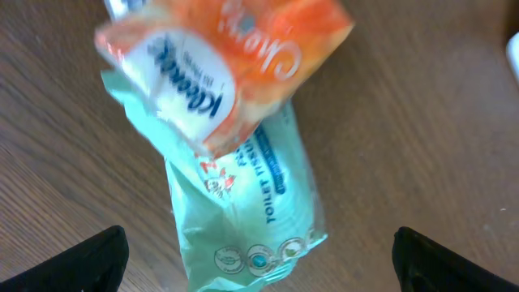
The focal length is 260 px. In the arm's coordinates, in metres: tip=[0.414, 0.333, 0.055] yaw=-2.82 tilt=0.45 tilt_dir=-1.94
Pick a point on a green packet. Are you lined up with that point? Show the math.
Green packet: pixel (247, 209)
Where the gripper would land: (239, 216)
Gap right in the image ≈ 0.003 m
Gap up in the image ≈ 0.003 m
Image right, in the arm's axes = (cos(yaw), sin(yaw)) = (cos(-2.82), sin(-2.82)) = (-0.949, -0.316)
Image up, in the arm's axes = (-sin(yaw), cos(yaw)) = (0.316, -0.949)
Move = gap right × image right + gap up × image up = 0.003 × (-0.949, -0.316) + 0.003 × (0.316, -0.949) = (-0.002, -0.004) m
Target = tip + move = (0.414, 0.333) + (-0.002, -0.004) = (0.412, 0.329) m
Length of the move = √((-0.002)² + (-0.004)²) = 0.004 m
Lined up (within 0.02 m)? 0.004 < 0.02, so yes
